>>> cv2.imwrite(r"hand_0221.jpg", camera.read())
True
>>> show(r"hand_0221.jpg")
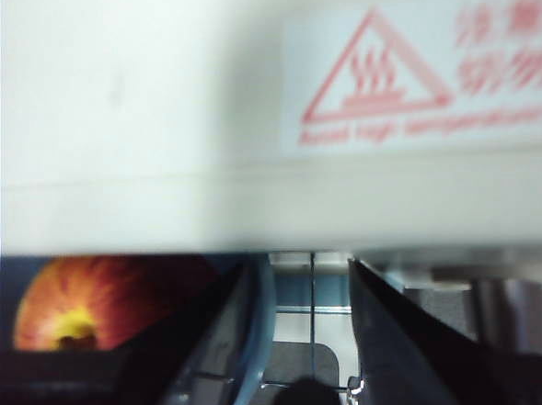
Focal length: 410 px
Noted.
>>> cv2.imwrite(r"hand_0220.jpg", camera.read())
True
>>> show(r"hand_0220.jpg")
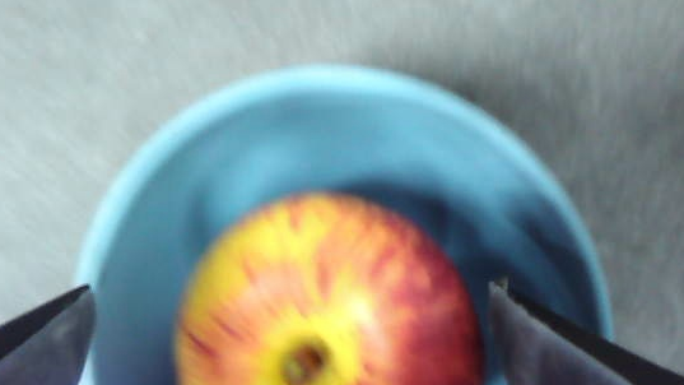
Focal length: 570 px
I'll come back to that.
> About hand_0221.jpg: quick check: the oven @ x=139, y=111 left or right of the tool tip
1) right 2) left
2
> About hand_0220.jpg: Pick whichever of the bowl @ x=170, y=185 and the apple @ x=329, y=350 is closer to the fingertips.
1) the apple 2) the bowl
1
